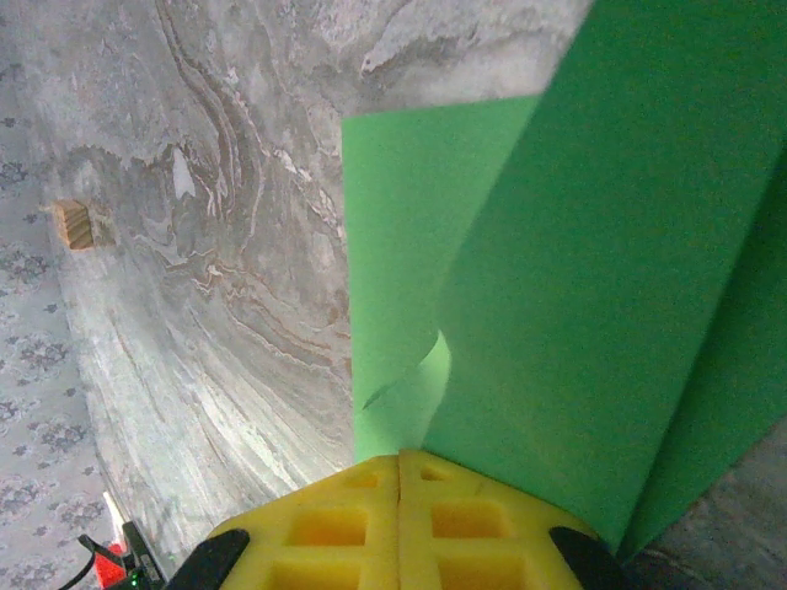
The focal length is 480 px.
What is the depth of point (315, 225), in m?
0.107
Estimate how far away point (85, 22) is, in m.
0.233
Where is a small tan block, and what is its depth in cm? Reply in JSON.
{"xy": [71, 218], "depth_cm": 33.1}
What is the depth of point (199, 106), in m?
0.145
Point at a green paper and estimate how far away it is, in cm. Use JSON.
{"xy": [545, 257], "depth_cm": 6.4}
